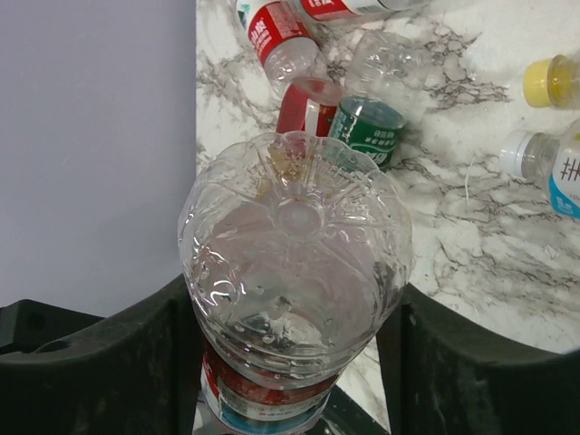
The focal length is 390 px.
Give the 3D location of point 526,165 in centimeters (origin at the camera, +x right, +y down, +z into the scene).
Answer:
(15.2, -3.3, 24.2)

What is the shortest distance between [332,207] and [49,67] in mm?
673

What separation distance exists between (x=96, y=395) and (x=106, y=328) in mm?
24

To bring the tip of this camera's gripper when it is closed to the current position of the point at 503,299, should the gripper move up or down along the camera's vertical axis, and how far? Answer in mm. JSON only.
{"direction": "down", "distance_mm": 48}

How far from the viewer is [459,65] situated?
1.024 feet

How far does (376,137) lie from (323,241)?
0.841 feet

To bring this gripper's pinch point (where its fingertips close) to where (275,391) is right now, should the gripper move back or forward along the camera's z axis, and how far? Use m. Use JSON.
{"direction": "back", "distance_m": 0.041}

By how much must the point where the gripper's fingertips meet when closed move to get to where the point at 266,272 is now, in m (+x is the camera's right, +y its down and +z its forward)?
(-0.006, -0.007, -0.057)

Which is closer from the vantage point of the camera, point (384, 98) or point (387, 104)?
point (387, 104)

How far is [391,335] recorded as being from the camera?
0.11 meters

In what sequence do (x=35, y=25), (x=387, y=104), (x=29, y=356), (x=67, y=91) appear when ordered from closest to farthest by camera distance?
1. (x=29, y=356)
2. (x=387, y=104)
3. (x=35, y=25)
4. (x=67, y=91)

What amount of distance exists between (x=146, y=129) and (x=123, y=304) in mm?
359

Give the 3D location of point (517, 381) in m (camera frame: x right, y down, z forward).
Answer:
(0.028, 0.020, 0.046)

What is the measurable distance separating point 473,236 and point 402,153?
101 millimetres

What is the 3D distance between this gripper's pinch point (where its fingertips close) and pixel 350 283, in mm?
57

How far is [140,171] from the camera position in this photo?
74.1cm

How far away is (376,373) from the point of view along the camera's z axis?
17.60 inches

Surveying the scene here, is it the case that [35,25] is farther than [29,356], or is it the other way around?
[35,25]

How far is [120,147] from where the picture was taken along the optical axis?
2.321 feet

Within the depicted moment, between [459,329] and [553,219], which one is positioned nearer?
[459,329]

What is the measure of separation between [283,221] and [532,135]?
0.22 meters

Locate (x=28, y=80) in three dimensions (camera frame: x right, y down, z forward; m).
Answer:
(-0.389, -0.205, 0.602)

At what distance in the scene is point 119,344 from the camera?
0.249 feet

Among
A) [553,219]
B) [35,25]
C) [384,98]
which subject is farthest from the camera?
[35,25]

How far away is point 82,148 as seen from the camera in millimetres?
673

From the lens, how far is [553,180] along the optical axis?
0.712ft

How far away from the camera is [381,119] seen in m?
0.33
